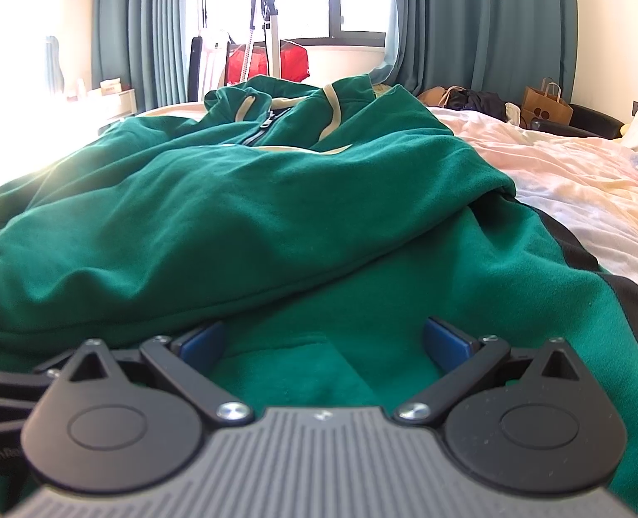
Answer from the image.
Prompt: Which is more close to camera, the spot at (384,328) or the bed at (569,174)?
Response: spot at (384,328)

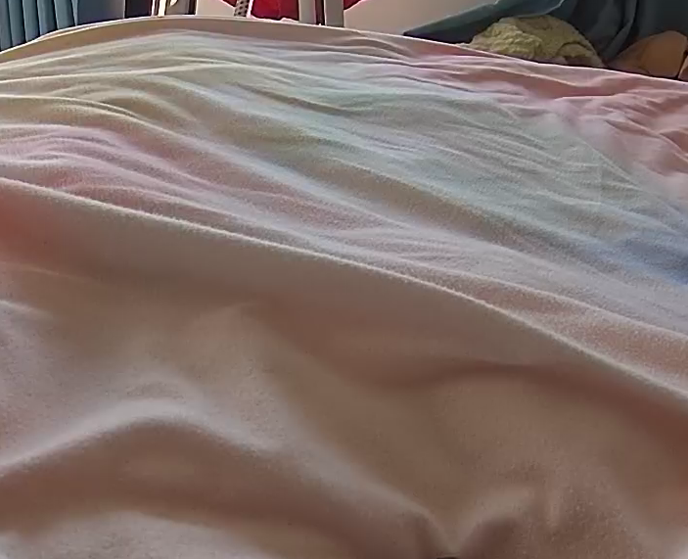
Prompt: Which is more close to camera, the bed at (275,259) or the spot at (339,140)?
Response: bed at (275,259)

